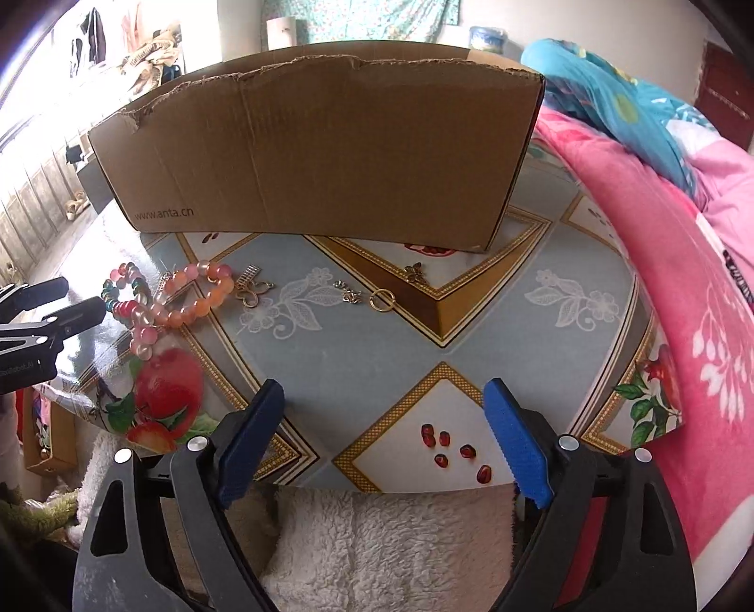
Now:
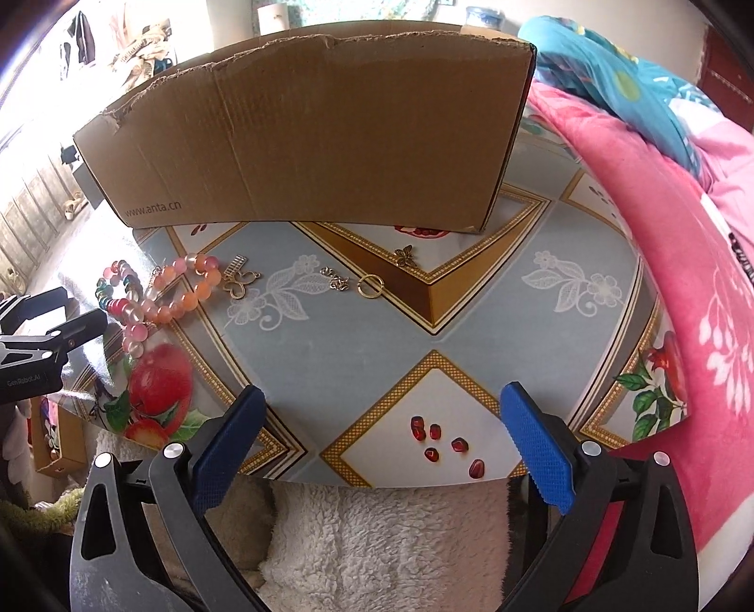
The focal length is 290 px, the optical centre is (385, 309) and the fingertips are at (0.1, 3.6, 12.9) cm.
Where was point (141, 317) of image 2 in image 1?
[151, 321]
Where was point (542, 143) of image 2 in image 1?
[543, 166]
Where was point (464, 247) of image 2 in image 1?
[470, 265]
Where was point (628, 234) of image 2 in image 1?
[625, 254]
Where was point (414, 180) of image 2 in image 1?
[429, 200]
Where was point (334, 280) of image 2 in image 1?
[347, 293]
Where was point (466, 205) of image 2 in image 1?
[474, 225]
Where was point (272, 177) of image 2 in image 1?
[293, 191]
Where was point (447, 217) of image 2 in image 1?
[456, 236]
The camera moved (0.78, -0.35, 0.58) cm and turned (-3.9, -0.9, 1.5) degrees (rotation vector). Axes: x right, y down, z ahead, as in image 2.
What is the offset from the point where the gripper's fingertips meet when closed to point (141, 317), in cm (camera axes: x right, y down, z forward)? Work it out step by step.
Match in image 1: (151, 321)
Lens distortion: too large to triangulate
Estimated depth ≈ 12.9 cm
Right of the camera ≈ -14.7 cm
Down from the camera ≈ 0.5 cm
From the fingertips = (right, down, depth) − fingertips = (-14.7, 0.5, 12.9) − (0.1, 3.6, 12.9) = (-14.8, -3.1, 0.0) cm
Between the fingers? no
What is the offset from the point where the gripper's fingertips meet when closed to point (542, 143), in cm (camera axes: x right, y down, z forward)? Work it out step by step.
Match in image 1: (543, 166)
Lens distortion: too large to triangulate
Estimated depth ≈ 21.1 cm
Right of the camera ≈ 14.8 cm
Down from the camera ≈ -15.7 cm
From the fingertips = (right, down, depth) − fingertips = (14.8, -15.7, 21.1) − (0.1, 3.6, 12.9) = (14.7, -19.3, 8.2) cm
Between the fingers? no
